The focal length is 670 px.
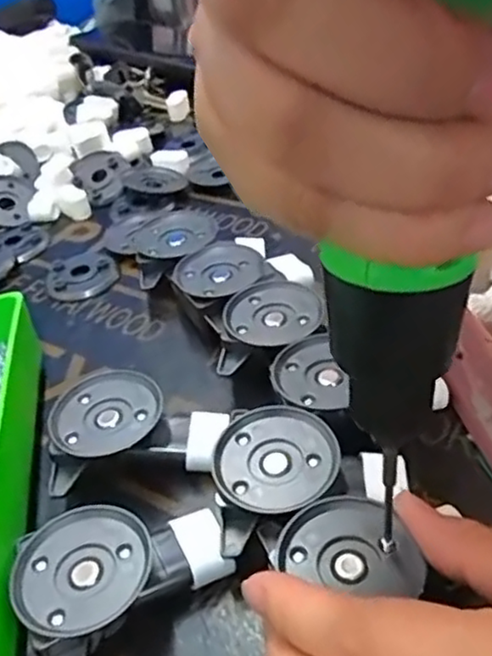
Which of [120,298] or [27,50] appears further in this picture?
[27,50]

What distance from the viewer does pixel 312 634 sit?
0.163 metres

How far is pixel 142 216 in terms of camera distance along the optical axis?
16.28 inches

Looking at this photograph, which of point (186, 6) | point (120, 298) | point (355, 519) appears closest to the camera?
point (355, 519)

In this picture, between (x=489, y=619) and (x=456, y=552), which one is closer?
(x=489, y=619)

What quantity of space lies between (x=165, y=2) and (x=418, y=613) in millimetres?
670

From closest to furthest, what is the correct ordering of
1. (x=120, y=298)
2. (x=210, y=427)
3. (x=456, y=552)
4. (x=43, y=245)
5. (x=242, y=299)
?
1. (x=456, y=552)
2. (x=210, y=427)
3. (x=242, y=299)
4. (x=120, y=298)
5. (x=43, y=245)

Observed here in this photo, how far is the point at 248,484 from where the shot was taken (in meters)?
0.223

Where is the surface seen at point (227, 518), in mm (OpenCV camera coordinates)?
(-6, 64, 224)

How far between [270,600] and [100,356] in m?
0.177

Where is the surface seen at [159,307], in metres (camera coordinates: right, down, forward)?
(-0.045, -0.011, 0.347)

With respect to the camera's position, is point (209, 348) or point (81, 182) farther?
point (81, 182)

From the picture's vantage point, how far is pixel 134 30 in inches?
26.98

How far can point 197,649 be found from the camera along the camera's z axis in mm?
210

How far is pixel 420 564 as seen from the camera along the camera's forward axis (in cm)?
19.0

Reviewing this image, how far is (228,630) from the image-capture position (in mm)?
213

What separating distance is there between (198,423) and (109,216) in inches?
8.13

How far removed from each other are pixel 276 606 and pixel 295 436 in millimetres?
69

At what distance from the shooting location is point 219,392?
0.972ft

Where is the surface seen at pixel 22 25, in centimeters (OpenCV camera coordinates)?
(-21.2, -28.6, 63.5)

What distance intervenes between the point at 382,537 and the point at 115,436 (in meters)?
0.104

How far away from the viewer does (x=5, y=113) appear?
0.502m

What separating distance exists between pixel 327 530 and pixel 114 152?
1.119 ft
